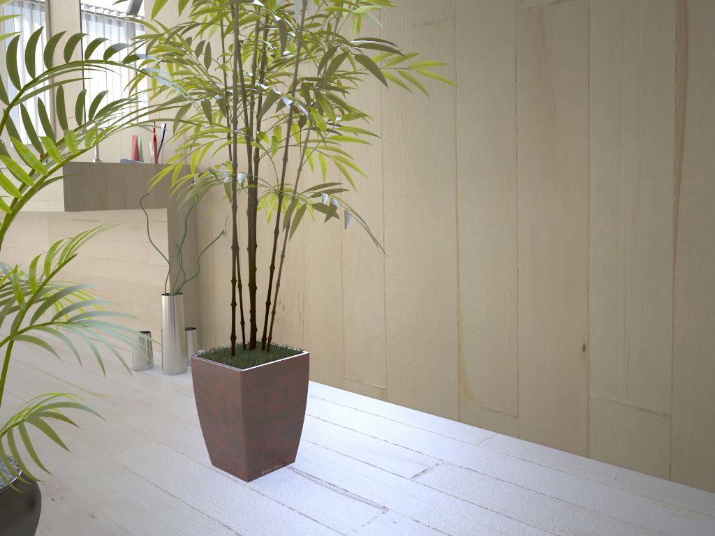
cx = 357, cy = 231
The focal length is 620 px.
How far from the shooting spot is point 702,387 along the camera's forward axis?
1.30 metres

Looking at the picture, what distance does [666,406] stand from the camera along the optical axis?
1.35 meters

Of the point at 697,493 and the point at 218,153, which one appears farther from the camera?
the point at 218,153

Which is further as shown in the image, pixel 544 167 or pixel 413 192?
pixel 413 192

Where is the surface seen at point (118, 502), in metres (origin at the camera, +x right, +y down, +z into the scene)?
(-0.51, 0.57, 1.31)

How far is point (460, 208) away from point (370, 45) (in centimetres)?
61

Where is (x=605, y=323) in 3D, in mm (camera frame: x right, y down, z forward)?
(576, 215, 1434)

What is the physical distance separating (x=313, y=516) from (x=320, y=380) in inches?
34.6

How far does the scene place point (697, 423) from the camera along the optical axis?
1.31 meters

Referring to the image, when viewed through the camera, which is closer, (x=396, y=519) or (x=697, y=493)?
(x=396, y=519)

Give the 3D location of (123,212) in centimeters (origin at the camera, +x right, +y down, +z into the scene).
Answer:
(-102, -8, 271)

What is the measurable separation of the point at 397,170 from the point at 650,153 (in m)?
0.71

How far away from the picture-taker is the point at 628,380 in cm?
141

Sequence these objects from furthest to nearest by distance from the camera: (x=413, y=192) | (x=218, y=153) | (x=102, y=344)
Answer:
(x=102, y=344)
(x=218, y=153)
(x=413, y=192)

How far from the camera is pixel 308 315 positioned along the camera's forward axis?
2126 millimetres

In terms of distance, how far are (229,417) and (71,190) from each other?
4.02 feet

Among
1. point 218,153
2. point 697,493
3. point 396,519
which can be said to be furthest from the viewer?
point 218,153

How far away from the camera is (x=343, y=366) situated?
203 centimetres

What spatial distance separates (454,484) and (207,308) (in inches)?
57.8

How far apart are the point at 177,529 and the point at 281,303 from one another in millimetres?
1079

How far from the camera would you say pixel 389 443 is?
5.20 ft

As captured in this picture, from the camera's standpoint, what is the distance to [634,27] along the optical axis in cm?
135

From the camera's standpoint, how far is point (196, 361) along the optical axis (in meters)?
1.44
